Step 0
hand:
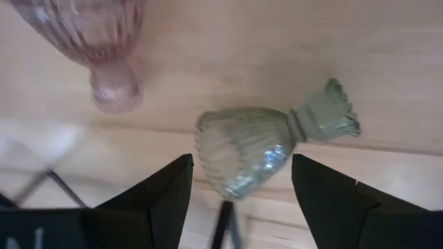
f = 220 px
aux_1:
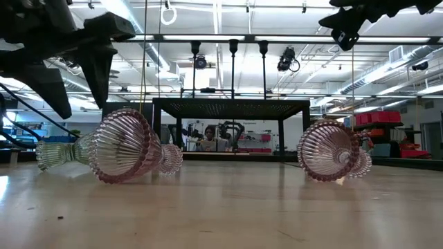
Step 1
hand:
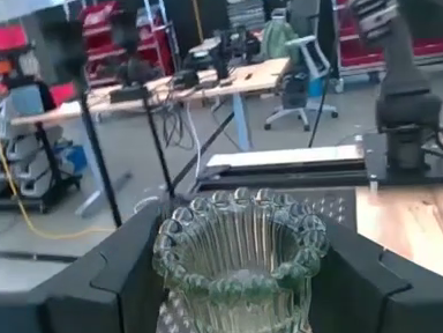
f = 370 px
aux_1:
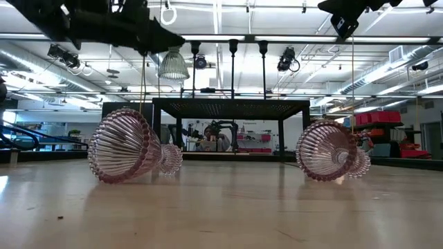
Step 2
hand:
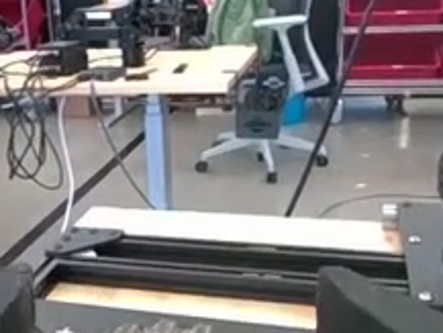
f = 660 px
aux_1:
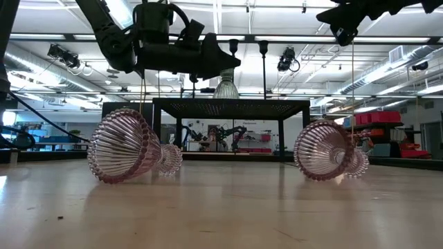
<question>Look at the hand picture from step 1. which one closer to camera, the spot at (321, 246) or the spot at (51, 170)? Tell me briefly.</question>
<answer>The spot at (321, 246) is nearer.</answer>
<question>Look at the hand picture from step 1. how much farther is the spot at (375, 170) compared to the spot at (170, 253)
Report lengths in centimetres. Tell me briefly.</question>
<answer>Around 55.3 centimeters, I think.</answer>
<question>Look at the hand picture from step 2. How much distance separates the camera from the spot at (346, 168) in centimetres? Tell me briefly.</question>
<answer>344.6 centimeters from the camera.</answer>
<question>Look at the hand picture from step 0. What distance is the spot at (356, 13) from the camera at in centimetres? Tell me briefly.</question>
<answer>It's roughly 11.9 centimeters from the lens.</answer>
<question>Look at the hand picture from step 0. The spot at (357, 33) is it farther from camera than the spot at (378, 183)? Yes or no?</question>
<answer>no</answer>
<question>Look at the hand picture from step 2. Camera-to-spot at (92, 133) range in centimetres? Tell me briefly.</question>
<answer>The depth is 390.2 centimeters.</answer>
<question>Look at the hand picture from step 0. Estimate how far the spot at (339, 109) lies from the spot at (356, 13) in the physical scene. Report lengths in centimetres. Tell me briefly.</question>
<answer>roughly 5.4 centimeters</answer>
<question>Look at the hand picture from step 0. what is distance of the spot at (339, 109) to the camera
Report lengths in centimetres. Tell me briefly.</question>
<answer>The depth is 13.9 centimeters.</answer>
